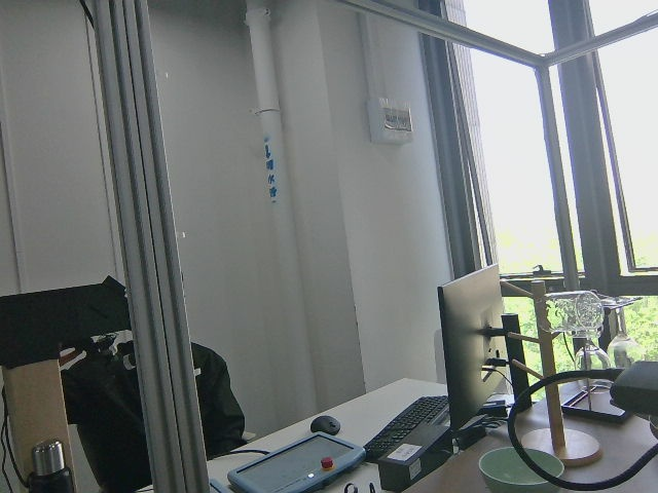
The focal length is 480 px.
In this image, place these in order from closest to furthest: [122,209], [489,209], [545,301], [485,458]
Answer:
[122,209] → [485,458] → [545,301] → [489,209]

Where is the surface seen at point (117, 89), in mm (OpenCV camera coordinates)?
(-252, -190, 568)

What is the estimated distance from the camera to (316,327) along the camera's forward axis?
100.98 inches

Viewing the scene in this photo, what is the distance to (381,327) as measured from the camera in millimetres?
2530

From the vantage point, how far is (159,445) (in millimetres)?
568

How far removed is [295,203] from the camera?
8.595 ft

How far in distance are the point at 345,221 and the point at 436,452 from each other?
1445 mm

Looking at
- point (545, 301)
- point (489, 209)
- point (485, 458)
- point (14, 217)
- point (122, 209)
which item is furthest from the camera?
point (489, 209)

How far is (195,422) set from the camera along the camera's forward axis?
592 millimetres

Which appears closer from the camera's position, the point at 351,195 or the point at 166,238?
the point at 166,238

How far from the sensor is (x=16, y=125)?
6.993 ft

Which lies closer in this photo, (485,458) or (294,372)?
(485,458)

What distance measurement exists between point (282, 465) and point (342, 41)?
7.139 feet

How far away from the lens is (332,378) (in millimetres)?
2509

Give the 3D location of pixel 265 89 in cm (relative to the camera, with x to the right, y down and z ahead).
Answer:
(-35.3, -88.4, 264.9)

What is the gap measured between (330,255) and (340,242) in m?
0.095

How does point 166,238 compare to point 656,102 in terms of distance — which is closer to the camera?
point 166,238

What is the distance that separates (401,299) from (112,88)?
226.3 cm

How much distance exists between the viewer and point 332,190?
96.53 inches

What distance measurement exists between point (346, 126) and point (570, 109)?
1.227 metres

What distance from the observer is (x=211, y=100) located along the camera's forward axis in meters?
2.695

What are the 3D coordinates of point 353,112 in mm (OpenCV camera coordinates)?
(127, -736, 2568)

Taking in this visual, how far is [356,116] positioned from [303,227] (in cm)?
66.1
